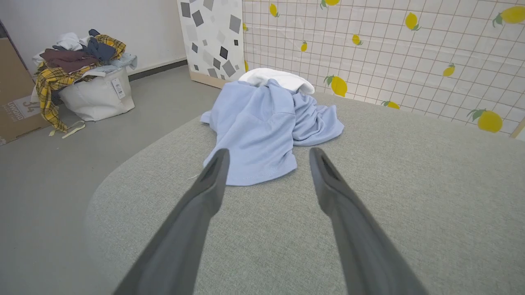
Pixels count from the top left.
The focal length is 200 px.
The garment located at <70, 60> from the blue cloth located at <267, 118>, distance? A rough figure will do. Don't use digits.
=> One hundred eleven centimetres
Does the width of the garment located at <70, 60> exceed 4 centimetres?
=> Yes
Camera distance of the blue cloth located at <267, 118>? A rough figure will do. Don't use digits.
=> Thirty-one centimetres
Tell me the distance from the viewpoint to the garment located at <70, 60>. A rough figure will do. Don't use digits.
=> Eighty-eight centimetres
